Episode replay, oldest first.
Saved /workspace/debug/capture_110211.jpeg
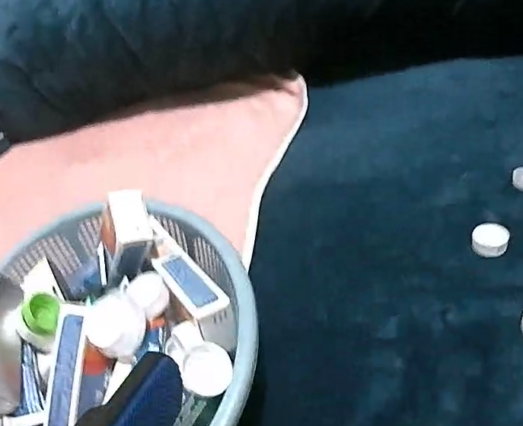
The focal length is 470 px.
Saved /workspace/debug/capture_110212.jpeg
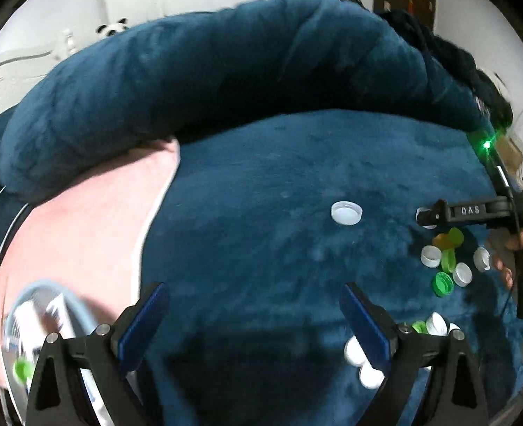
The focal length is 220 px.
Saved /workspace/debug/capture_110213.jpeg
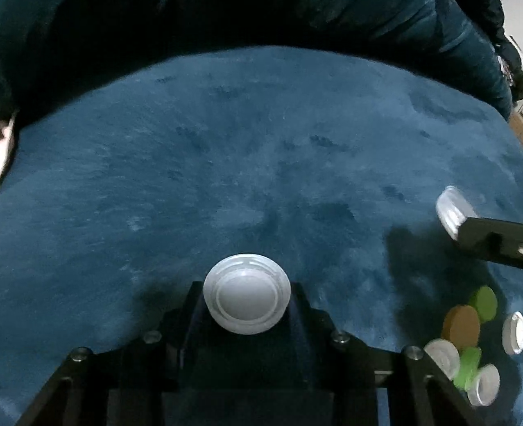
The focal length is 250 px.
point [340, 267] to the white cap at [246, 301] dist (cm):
6.7
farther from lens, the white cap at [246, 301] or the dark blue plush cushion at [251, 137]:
dark blue plush cushion
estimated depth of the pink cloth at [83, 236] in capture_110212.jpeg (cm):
26.3
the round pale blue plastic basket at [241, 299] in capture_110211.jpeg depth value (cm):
28.6
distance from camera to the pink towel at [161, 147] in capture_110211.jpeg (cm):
57.9
